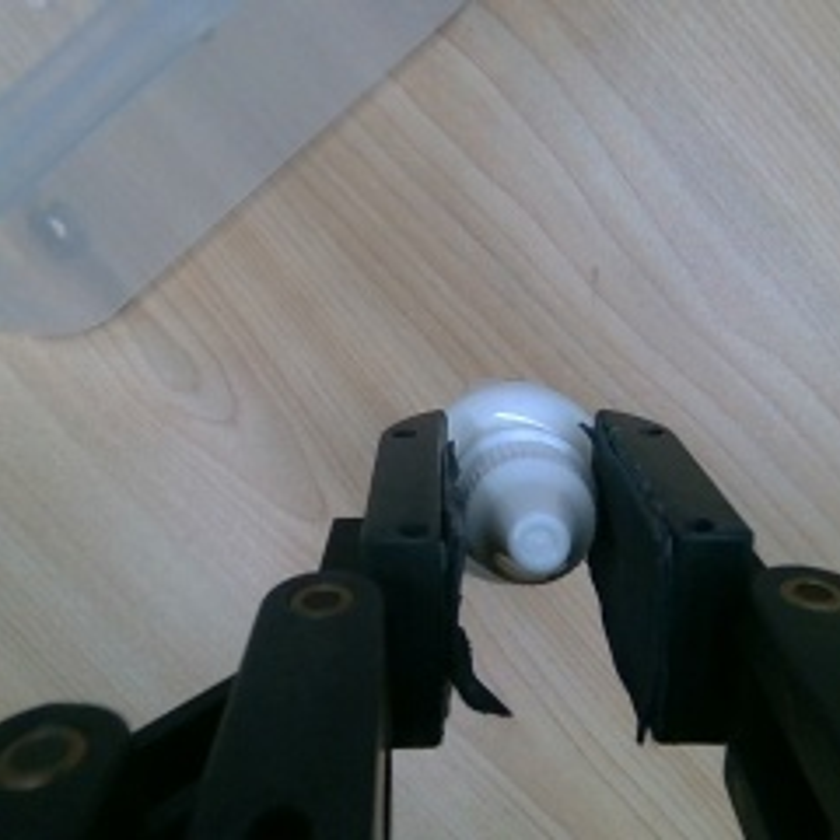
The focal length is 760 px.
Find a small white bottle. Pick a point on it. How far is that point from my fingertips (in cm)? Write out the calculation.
Where the fingertips would meet: pixel (517, 479), depth ≈ 11.2 cm
Small white bottle: pixel (519, 477), depth ≈ 9.5 cm
Ahead = object depth - fingertip depth = 9.5 - 11.2 = -1.7 cm
Right of the fingertips ≈ -0.1 cm
Down from the fingertips ≈ -0.1 cm
Distance = sqrt(ahead^2 + right^2 + down^2) = sqrt((-1.7)^2 + (-0.1)^2 + (-0.1)^2) = 1.7 cm
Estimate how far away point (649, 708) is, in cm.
7.9
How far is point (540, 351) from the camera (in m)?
0.215
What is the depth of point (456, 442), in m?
0.109
